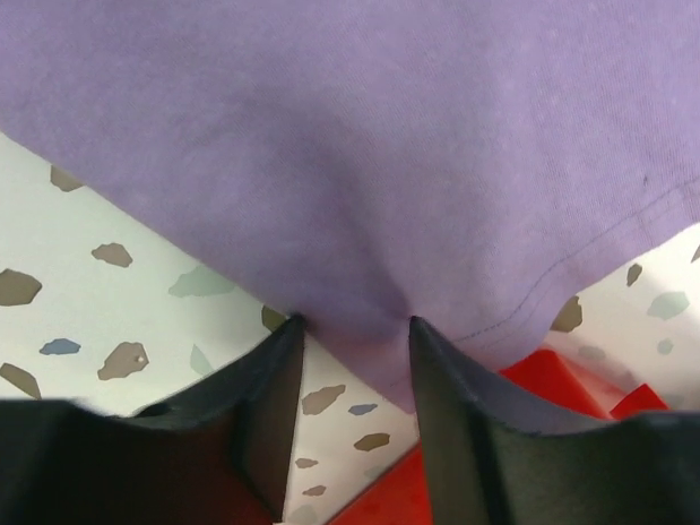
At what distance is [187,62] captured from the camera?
4.02 inches

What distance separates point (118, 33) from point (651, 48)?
0.436 feet

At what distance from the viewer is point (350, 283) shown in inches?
5.54

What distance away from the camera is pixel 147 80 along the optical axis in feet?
0.337

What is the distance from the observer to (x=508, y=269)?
14.9 cm

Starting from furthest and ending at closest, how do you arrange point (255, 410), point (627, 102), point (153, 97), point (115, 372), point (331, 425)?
point (331, 425)
point (115, 372)
point (627, 102)
point (153, 97)
point (255, 410)

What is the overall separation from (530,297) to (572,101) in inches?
2.64

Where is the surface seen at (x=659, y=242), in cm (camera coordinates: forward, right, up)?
(15.7, 11.2, 0.7)

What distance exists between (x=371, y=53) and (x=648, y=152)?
0.093 metres

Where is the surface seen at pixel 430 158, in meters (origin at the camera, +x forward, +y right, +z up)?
(0.125, 0.023, 0.029)

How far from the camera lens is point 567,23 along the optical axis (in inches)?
4.36

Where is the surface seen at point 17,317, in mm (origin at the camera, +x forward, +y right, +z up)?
(131, -98, -16)

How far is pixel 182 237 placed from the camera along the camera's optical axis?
0.407ft

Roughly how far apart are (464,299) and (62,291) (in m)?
0.125

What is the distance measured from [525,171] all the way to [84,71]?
0.117 metres

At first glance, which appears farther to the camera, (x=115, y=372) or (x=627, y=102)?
(x=115, y=372)

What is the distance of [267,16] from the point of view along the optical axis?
100 mm

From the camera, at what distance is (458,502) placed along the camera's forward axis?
0.072 meters

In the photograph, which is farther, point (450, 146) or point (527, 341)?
point (527, 341)

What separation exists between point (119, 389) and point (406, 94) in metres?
0.134

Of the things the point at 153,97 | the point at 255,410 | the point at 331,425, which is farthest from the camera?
the point at 331,425

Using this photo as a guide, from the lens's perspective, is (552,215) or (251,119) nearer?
(251,119)

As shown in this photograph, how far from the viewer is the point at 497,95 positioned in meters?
0.118
